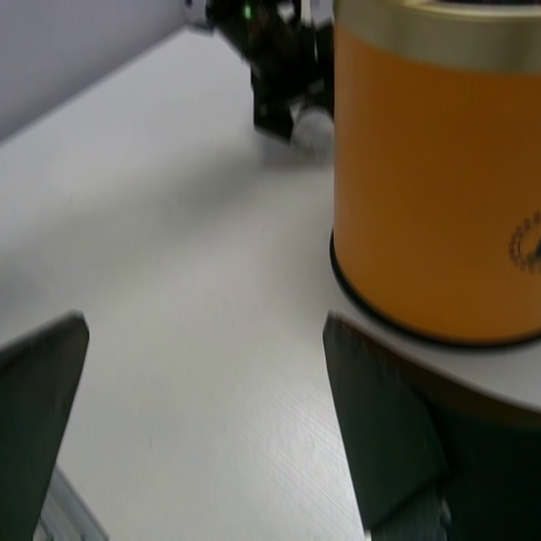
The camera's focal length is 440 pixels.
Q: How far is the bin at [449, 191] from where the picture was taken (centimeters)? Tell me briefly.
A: Maybe 26.0 cm.
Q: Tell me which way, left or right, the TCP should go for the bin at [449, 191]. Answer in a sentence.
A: I'd say right.
